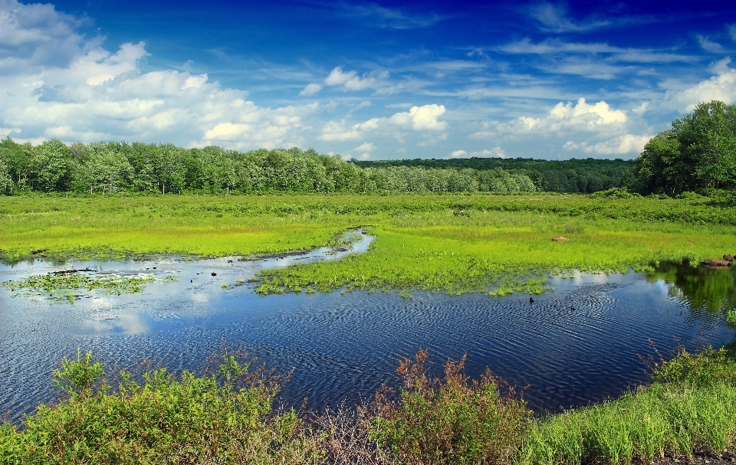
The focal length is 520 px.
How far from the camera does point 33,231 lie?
50438 millimetres

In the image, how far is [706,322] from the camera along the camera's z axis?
20.9 meters

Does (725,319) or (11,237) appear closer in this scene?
(725,319)

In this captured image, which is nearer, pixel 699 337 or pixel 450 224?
pixel 699 337

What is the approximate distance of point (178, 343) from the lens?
1858 cm

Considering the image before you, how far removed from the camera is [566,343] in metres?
18.5

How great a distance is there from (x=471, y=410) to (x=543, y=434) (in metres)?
1.91

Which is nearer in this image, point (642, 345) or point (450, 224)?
point (642, 345)

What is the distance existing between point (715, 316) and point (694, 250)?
18.3 m

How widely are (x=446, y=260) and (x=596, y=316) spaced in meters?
13.0

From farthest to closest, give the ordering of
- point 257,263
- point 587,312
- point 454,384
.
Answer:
point 257,263, point 587,312, point 454,384

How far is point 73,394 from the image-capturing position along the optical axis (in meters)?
9.79

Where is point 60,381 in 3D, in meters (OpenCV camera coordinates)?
(-8.71, 4.24, 14.80)

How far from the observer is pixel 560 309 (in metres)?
23.0

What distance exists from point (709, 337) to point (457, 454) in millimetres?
15201

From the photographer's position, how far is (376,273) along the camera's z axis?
30.1 meters

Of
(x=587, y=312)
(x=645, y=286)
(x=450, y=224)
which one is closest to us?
(x=587, y=312)

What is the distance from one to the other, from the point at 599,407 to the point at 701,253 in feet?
98.1

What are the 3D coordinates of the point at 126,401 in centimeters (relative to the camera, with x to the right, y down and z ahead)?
(-427, 299, 924)

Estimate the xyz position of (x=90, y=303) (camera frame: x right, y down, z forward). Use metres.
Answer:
(-12.87, 3.31, 24.23)

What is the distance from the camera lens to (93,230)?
2060 inches

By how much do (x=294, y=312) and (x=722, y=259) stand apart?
28827 millimetres

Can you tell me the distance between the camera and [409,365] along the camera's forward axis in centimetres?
1609
